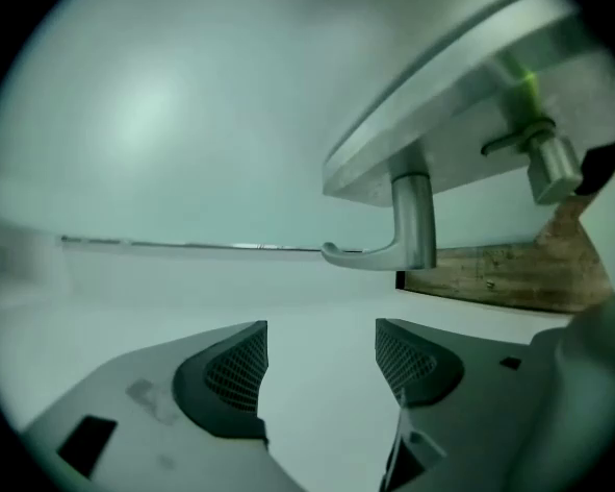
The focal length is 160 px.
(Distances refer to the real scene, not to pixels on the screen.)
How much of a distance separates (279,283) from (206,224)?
1.470 ft

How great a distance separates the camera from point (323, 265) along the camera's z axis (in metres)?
0.827

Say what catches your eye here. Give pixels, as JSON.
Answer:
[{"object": "glass door", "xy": [181, 115]}]

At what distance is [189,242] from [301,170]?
70.5 cm

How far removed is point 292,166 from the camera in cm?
86.1

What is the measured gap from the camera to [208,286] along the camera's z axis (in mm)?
640

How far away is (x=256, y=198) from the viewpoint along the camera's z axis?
779 mm

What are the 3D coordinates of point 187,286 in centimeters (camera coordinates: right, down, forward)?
(-53.6, 17.8, 60.8)

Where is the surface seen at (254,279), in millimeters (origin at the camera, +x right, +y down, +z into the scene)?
(-249, 158, 713)

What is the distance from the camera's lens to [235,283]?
2.240 ft

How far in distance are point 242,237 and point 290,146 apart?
2.004 feet

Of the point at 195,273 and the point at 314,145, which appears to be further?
the point at 314,145

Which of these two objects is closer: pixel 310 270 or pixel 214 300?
pixel 214 300

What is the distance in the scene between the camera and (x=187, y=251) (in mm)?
629

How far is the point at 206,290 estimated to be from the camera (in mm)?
635

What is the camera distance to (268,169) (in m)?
0.811

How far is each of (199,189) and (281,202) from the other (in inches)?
16.75
